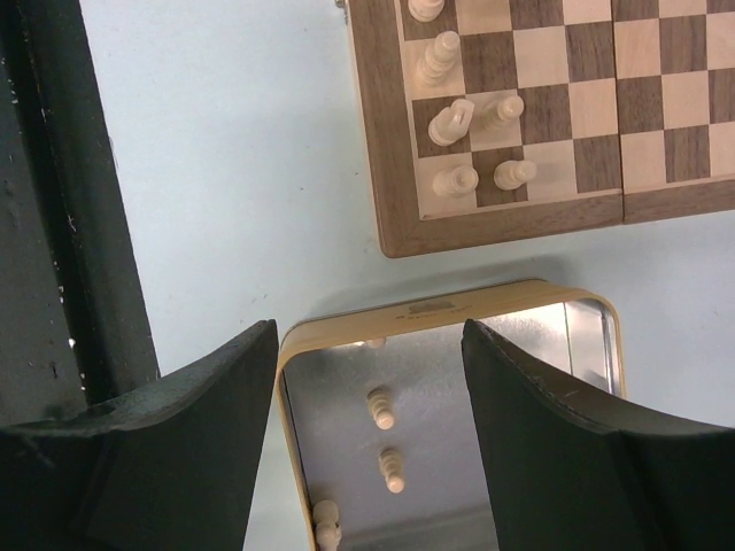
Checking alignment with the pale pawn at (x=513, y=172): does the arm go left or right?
Right, no doubt.
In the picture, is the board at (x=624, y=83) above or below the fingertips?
In the picture, the board at (x=624, y=83) is above the fingertips.
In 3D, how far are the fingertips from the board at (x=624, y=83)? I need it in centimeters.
Looks like 21.6 centimeters.
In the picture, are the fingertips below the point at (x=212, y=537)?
No.
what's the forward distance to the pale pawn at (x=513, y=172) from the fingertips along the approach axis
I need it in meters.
Roughly 0.104 meters.
